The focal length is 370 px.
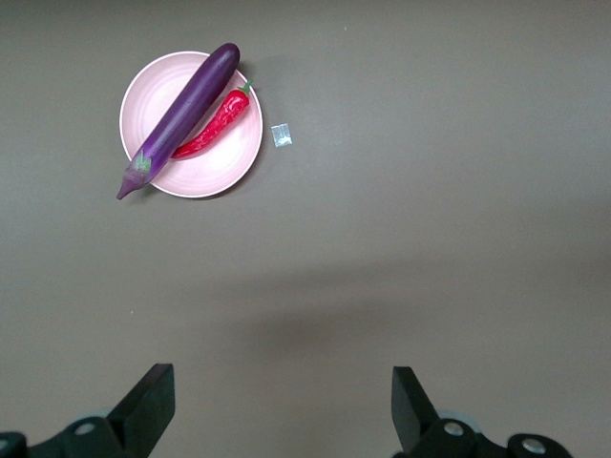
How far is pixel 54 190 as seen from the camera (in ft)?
1.78

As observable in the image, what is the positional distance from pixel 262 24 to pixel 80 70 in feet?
0.88

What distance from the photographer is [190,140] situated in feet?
1.69

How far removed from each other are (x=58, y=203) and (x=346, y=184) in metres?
0.43

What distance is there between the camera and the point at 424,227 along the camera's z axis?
544 millimetres

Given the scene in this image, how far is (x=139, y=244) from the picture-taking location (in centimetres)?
54.9

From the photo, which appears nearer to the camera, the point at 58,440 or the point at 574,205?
the point at 58,440

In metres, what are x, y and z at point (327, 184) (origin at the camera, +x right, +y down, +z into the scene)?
(0.028, -0.070, 0.538)

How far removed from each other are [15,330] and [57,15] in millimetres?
469

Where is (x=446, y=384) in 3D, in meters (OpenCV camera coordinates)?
(0.213, 0.234, 0.569)

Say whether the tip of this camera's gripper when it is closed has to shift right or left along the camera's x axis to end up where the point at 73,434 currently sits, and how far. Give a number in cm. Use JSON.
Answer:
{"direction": "left", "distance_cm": 5.4}

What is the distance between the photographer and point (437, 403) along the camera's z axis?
0.57 meters

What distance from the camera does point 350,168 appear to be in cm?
53.5

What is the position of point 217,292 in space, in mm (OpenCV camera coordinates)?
(-137, 89, 556)

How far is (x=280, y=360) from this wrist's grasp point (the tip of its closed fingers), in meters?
0.42

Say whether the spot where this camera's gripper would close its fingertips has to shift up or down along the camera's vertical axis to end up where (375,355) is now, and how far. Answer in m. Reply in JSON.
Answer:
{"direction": "down", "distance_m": 0.125}

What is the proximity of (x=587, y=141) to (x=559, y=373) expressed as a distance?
0.35 metres

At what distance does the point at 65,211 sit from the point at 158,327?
0.728 feet

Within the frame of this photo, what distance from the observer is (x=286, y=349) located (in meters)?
0.56

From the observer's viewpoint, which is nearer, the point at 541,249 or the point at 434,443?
the point at 434,443

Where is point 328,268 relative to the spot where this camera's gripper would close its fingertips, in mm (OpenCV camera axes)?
(41, -10, 387)

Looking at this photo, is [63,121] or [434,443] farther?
[63,121]

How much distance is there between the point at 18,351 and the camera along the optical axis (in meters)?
0.57

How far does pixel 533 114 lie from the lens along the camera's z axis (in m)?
0.52

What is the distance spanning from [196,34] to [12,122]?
11.64 inches
